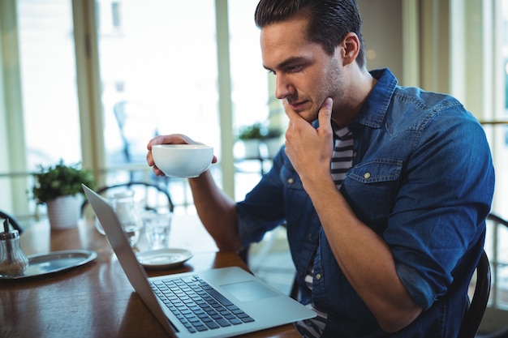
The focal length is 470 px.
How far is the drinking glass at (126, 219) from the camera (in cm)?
134.3
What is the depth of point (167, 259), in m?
1.213
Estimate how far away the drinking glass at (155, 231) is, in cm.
133.1
